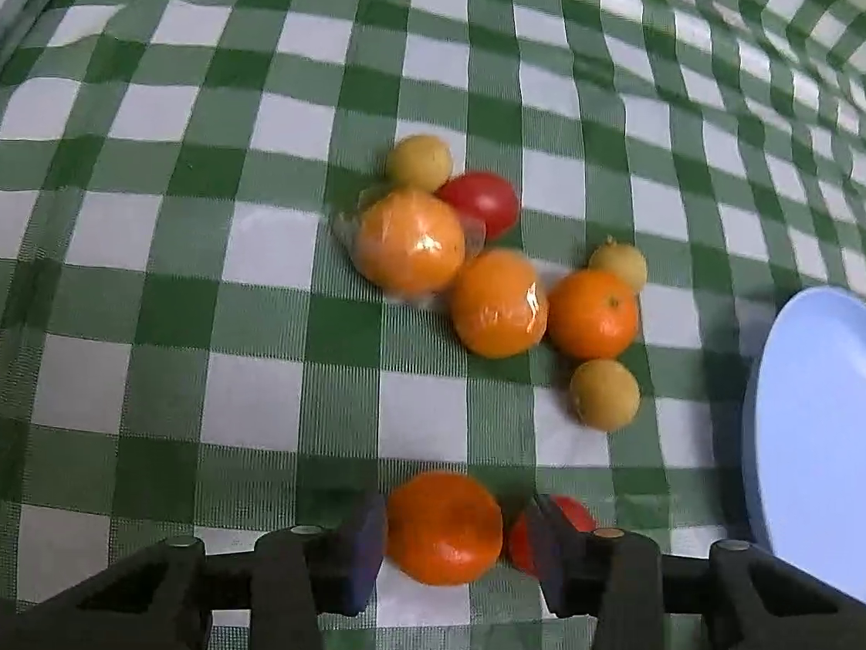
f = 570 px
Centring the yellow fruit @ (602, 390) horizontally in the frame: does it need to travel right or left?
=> left
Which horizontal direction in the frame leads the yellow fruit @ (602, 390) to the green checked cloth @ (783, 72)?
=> right
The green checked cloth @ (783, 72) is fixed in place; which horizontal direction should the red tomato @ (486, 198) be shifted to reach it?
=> right
